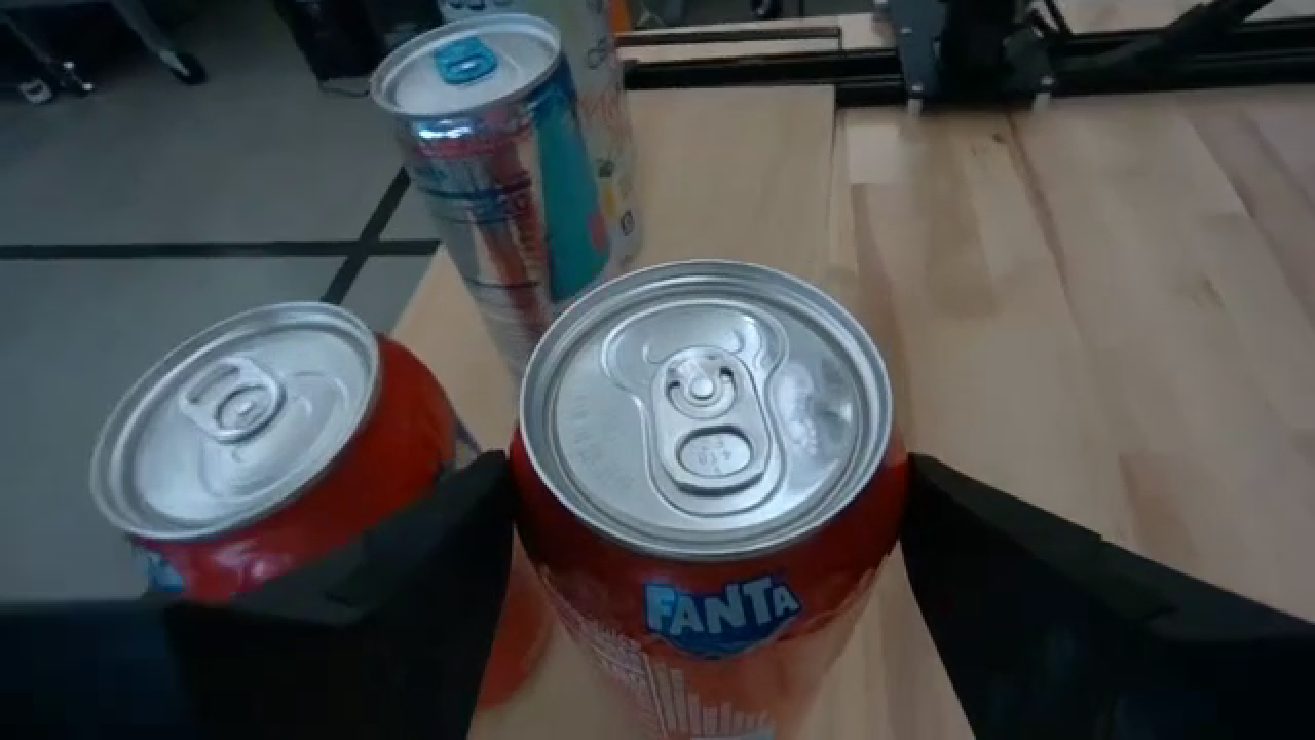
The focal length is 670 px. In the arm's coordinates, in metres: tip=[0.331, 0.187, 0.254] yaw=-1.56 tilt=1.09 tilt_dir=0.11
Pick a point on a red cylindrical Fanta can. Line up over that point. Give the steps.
Red cylindrical Fanta can: pixel (707, 484)
Going straight down, the gripper lands at: (723, 492)
Offset right in the picture ≈ 0.000 m
Offset up in the picture ≈ -0.012 m
Picture right, in the arm's axes = (cos(yaw), sin(yaw)) = (cos(-1.56), sin(-1.56)) = (0.011, -1.000)
Picture up, in the arm's axes = (-sin(yaw), cos(yaw)) = (1.000, 0.011)
Move = offset right × picture right + offset up × picture up = 0.000 × (0.011, -1.000) + (-0.012) × (1.000, 0.011) = (-0.012, 0.000) m
Goal = tip + move = (0.331, 0.187) + (-0.012, 0.000) = (0.319, 0.187) m
Length of the move = √((-0.012)² + 0.000²) = 0.012 m
Lined up before moving (within 0.02 m)? 0.012 < 0.02, so yes
